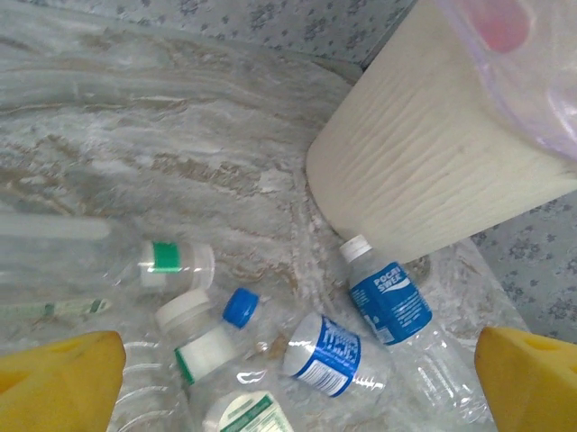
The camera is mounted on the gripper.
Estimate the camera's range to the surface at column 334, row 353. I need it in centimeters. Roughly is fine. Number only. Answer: 28
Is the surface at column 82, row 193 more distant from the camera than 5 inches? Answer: yes
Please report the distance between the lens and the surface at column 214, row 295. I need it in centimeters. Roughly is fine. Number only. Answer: 32
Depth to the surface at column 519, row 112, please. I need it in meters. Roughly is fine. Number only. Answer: 0.25
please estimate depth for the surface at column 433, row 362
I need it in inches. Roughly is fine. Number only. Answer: 16
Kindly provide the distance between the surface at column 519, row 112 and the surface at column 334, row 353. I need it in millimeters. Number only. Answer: 227
